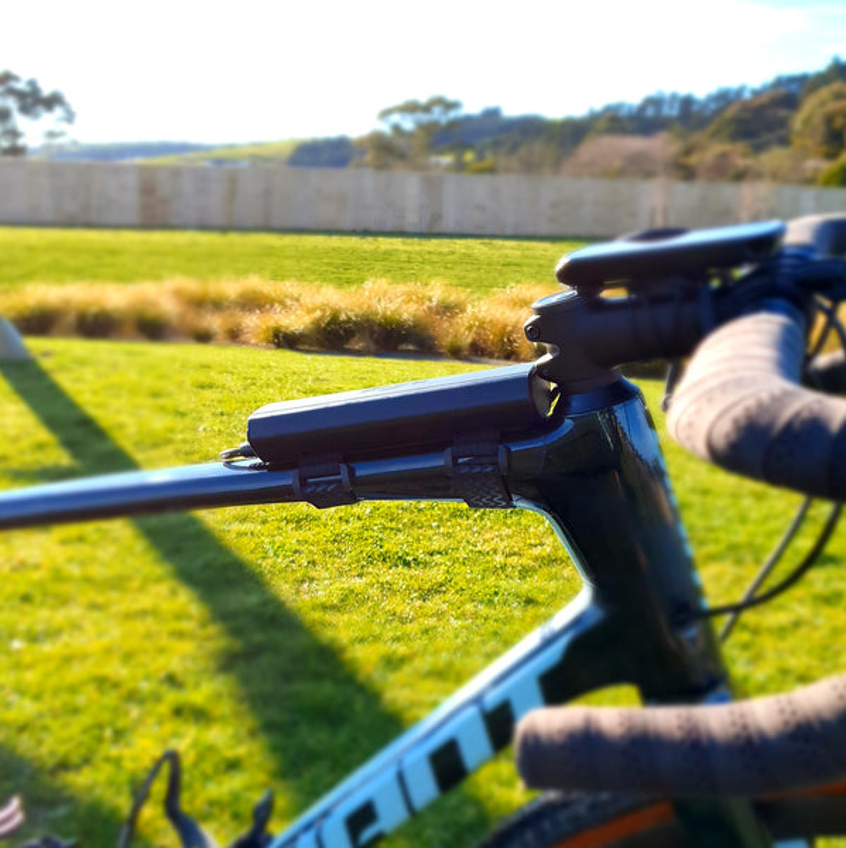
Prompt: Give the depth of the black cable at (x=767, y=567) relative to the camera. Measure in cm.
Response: 79.2cm

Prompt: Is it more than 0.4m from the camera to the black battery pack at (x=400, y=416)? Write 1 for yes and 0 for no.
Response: 1

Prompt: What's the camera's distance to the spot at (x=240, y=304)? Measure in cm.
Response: 76.4cm

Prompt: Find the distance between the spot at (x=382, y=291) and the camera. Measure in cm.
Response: 74.0cm

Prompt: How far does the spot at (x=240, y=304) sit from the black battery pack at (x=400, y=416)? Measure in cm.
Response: 12.9cm

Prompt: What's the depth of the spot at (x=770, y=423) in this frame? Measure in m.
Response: 0.506m

